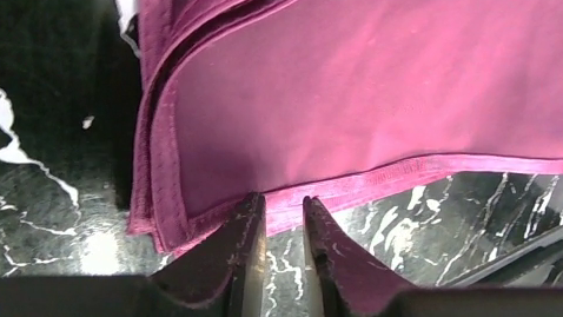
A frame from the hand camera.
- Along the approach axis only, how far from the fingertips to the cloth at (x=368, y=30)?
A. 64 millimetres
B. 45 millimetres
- B
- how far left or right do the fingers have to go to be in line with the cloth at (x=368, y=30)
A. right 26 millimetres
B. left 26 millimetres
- A
